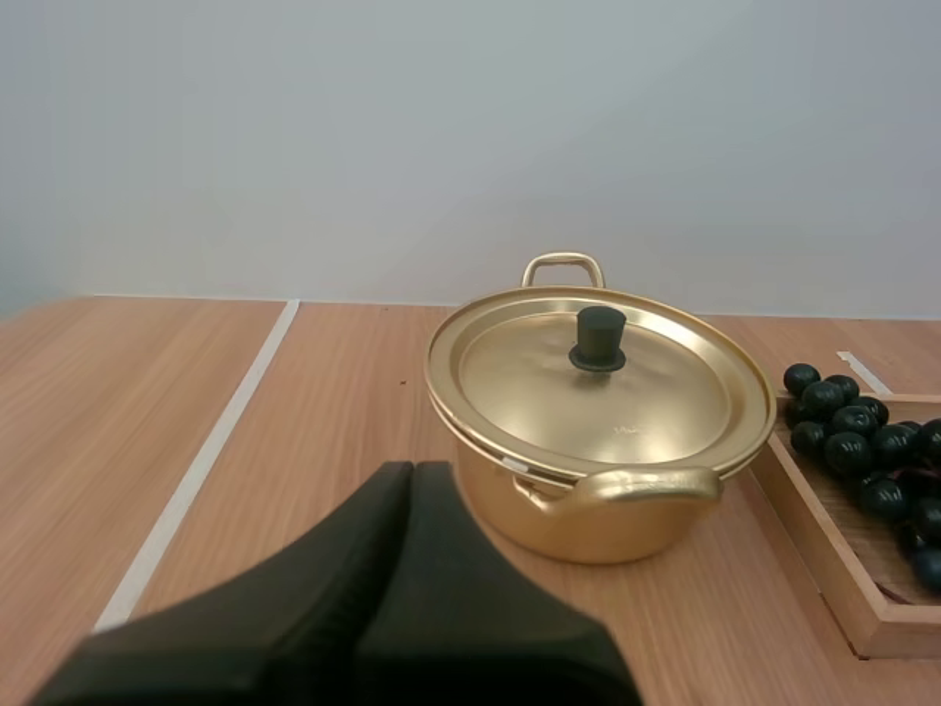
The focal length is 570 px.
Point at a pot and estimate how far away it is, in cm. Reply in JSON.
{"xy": [596, 431], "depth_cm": 24.6}
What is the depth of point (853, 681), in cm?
22.9
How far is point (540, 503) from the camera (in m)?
0.23
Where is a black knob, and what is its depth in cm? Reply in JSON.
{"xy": [599, 339], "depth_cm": 27.0}
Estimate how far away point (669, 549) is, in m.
0.28
